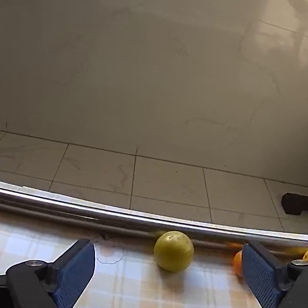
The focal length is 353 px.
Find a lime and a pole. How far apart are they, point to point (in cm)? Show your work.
Lime: at (173, 251), depth: about 37.3 cm
Pole: at (60, 208), depth: about 39.8 cm
Difference in the image plane: about 13.9 cm
Depth difference = 39.8 - 37.3 = 2.5 cm
Distance = sqrt(difference in the image plane^2 + depth difference^2) = sqrt(13.9^2 + 2.5^2) = 14.1 cm
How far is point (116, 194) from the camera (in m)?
1.226
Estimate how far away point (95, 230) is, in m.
0.410
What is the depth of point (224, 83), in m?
1.266
